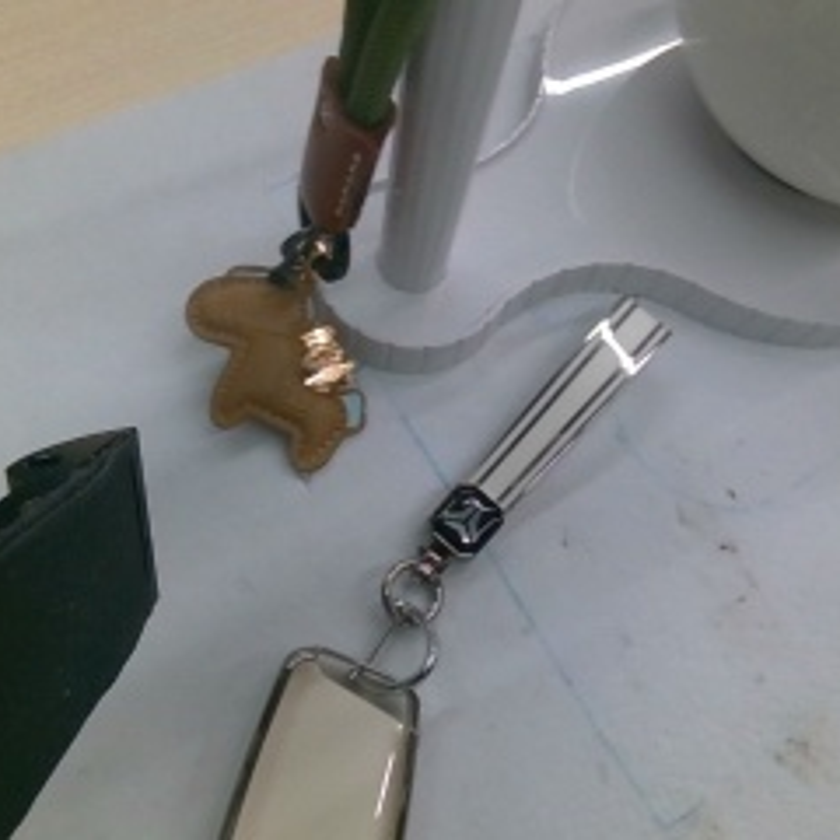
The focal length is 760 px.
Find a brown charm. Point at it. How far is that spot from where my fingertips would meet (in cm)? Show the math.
Where the fingertips would meet: at (502, 470), depth ≈ 11.4 cm
Brown charm: at (285, 386), depth ≈ 20.4 cm
Ahead = object depth - fingertip depth = 20.4 - 11.4 = 9.0 cm
Right of the fingertips ≈ -5.1 cm
Down from the fingertips ≈ -1.6 cm
Straight-line distance = √(ahead² + right² + down²) = √(9.0² + (-5.1)² + (-1.6)²) = 10.5 cm
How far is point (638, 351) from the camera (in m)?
0.209
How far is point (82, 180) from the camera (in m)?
0.230
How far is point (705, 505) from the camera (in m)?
0.219
